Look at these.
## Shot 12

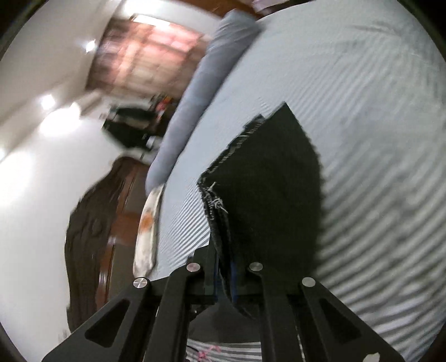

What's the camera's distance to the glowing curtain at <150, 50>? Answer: The glowing curtain at <150, 50> sits 7.2 feet from the camera.
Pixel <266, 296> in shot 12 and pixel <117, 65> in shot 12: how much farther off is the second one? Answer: The additional distance from the camera to pixel <117, 65> in shot 12, beyond pixel <266, 296> in shot 12, is 7.1 feet.
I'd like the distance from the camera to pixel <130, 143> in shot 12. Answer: Pixel <130, 143> in shot 12 lies at roughly 7.0 feet from the camera.
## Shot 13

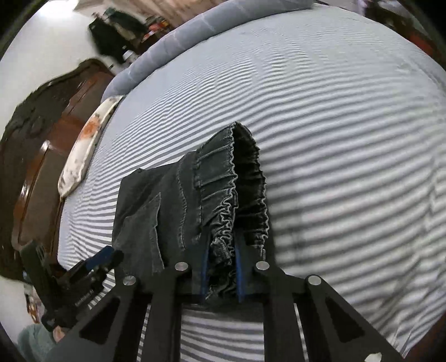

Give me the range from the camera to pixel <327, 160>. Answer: Measured from the camera, pixel <327, 160> is 0.5 feet away.
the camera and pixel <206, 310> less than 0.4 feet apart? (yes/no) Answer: no
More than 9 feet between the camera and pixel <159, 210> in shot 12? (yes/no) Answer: no
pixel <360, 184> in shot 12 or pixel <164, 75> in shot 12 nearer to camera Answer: Comparing how far pixel <360, 184> in shot 12 and pixel <164, 75> in shot 12 are from the camera, the nearer is pixel <360, 184> in shot 12.
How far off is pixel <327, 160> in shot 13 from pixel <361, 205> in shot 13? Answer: The real-world distance between pixel <361, 205> in shot 13 and pixel <327, 160> in shot 13 is approximately 0.2 feet.
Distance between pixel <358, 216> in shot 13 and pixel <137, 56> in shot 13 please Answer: The Euclidean distance from pixel <358, 216> in shot 13 to pixel <137, 56> in shot 13 measures 8.1 feet.
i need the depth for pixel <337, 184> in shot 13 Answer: The z-distance from the camera to pixel <337, 184> in shot 13 is 0.5 feet.
